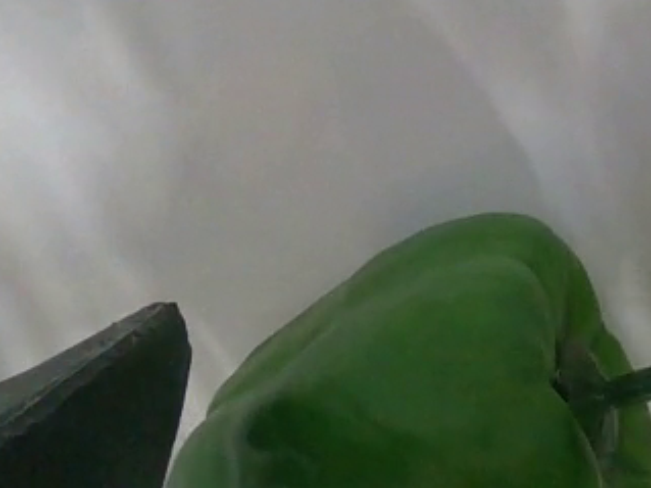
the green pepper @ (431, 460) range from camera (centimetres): 12.6
